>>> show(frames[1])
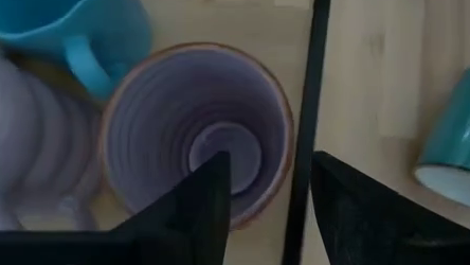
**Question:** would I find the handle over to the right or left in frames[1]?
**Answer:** left

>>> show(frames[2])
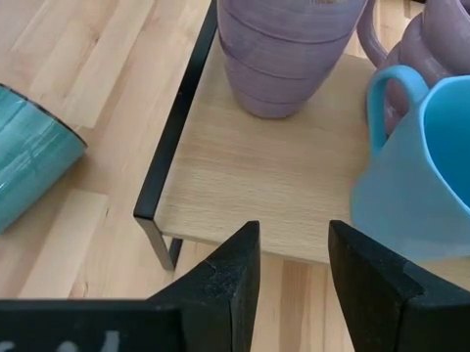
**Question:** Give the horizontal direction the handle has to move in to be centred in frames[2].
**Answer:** left

